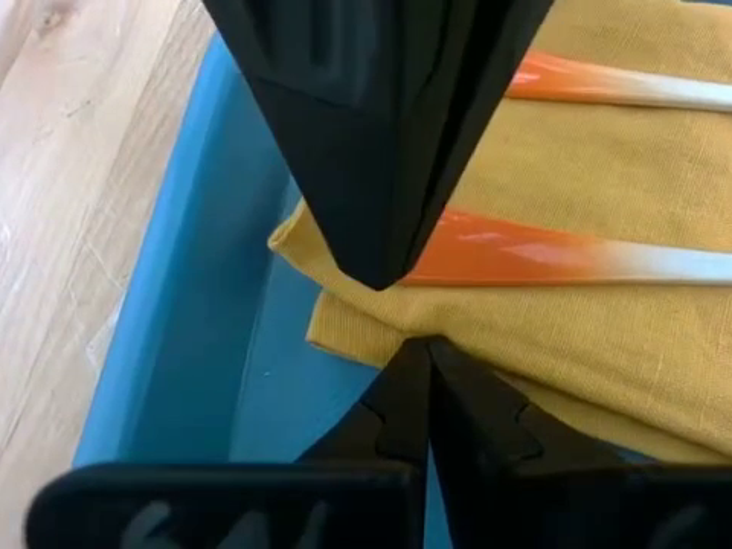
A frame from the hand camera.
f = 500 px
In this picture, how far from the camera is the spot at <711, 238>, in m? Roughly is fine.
Looks like 0.12 m.
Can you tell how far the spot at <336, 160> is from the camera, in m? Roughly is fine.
Its depth is about 0.07 m.
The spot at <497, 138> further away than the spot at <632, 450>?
yes
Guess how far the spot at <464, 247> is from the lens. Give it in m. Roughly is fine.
The depth is 0.12 m.
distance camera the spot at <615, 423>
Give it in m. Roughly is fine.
Roughly 0.11 m.
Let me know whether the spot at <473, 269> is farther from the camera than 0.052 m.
yes
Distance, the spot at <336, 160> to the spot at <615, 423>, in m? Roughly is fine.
It comes to 0.09 m.
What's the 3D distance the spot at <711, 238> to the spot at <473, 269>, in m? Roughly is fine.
It comes to 0.06 m.
